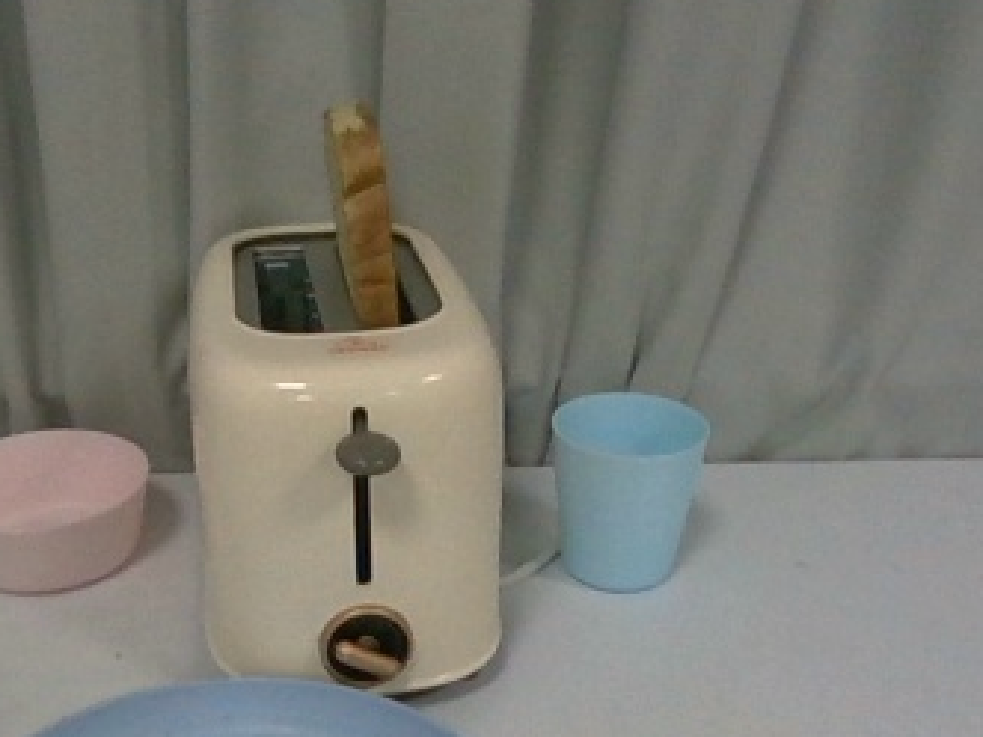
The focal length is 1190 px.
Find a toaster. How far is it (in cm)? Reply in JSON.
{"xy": [345, 438], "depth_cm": 45.4}
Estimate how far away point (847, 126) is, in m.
0.60
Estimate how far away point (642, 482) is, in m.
0.56
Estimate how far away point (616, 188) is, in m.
0.61
